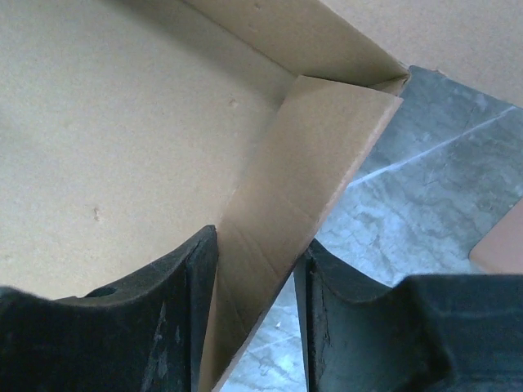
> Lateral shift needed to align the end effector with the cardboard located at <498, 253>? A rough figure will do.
13 centimetres to the right or so.
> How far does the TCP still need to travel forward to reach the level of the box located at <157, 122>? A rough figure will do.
About 4 centimetres, forward only.
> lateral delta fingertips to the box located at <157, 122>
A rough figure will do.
My estimate is 5 centimetres to the left.
